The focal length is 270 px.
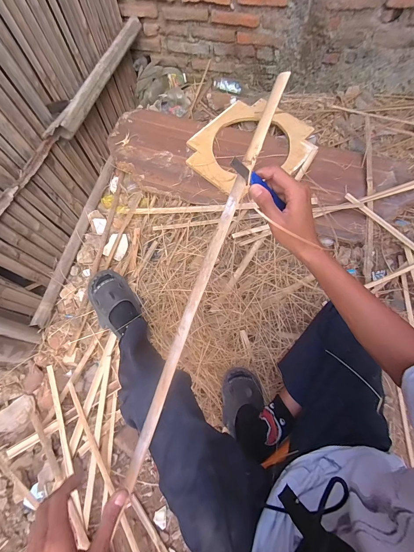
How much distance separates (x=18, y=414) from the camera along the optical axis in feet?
2.771

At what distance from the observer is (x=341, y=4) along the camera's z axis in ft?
3.389

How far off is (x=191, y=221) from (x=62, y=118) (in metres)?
0.545

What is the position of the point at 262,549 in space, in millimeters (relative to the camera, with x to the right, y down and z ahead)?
(87, 433, 426)

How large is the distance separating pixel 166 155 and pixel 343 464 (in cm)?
119.5

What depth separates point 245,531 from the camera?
439 millimetres

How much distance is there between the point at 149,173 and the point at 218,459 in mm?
1062

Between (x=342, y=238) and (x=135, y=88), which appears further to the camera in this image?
(x=135, y=88)

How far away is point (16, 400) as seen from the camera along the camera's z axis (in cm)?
85.8

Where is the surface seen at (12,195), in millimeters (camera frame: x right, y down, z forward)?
(-575, -238, 796)

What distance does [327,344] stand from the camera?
0.654 metres

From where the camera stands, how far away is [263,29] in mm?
1147

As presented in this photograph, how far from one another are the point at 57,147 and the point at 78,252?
0.377 metres

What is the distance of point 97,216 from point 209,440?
0.945m

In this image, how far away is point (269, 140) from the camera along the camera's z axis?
115.3 centimetres

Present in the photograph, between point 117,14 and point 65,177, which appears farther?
point 117,14

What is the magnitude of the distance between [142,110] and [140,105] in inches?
1.53

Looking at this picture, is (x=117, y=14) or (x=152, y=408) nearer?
(x=152, y=408)

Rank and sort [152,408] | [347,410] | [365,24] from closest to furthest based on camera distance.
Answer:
[152,408], [347,410], [365,24]

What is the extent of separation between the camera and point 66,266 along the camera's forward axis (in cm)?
99.6

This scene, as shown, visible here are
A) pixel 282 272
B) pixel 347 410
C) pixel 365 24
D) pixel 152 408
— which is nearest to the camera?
pixel 152 408

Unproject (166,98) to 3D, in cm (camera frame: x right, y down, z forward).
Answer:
(-20.0, -87.7, 132.6)

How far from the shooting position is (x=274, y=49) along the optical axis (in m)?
1.192
